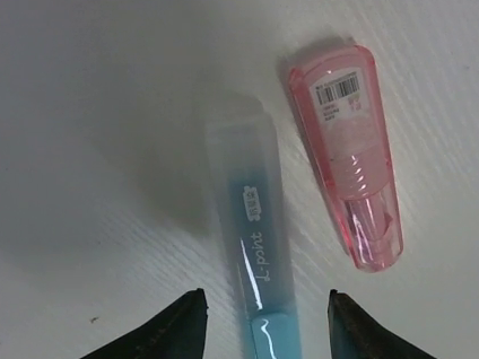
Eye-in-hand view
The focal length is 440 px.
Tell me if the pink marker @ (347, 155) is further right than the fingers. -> Yes.
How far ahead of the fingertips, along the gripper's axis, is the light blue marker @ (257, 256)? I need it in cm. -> Roughly 1.9 centimeters.
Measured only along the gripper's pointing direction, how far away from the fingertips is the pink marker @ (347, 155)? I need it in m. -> 0.035 meters forward.
